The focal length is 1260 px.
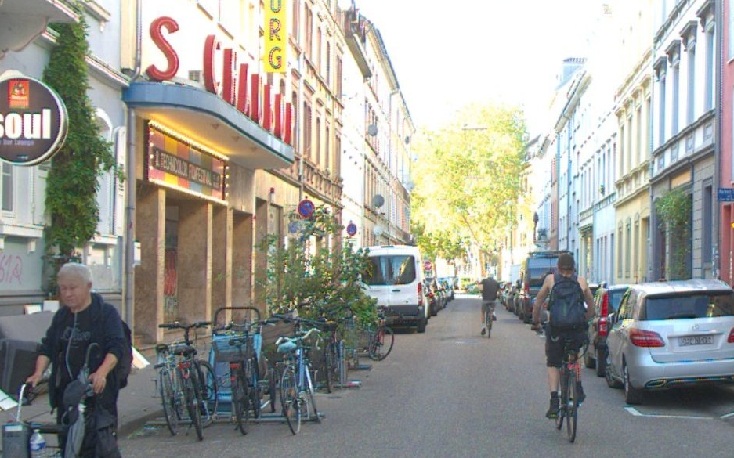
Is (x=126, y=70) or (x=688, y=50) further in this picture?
(x=688, y=50)

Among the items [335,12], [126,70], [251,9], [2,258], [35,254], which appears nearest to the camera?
[2,258]

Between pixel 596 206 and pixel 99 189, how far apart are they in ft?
141

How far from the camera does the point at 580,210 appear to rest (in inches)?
2688

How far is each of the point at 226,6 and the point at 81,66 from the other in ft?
41.6

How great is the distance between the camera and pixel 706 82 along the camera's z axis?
32.3m

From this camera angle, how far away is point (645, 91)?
43.8m

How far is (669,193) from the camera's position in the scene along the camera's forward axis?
36265 mm

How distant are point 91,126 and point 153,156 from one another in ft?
16.5

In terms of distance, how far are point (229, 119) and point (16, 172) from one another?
7040mm

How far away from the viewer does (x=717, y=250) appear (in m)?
29.7

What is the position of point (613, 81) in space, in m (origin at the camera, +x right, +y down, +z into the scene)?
(10.71, -6.13, 54.52)

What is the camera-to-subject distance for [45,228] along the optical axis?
1762 centimetres

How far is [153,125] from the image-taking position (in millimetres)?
23189

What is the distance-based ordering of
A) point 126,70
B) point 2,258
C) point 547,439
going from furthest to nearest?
point 126,70, point 2,258, point 547,439

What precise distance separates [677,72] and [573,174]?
38.2 meters

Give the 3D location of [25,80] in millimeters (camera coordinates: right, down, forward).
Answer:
(-4412, -1837, 17125)

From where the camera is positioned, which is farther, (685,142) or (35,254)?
(685,142)

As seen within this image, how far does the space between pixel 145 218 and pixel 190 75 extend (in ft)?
8.69

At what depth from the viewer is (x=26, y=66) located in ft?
56.3

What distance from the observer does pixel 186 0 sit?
25519 millimetres

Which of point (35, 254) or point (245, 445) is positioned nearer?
point (245, 445)

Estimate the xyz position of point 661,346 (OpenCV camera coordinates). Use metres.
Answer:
(3.79, 1.44, 15.97)
